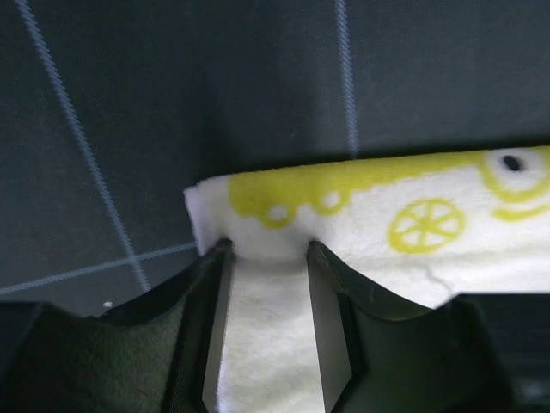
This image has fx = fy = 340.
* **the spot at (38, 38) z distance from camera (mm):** 113
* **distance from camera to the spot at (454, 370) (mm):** 38
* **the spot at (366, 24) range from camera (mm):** 127
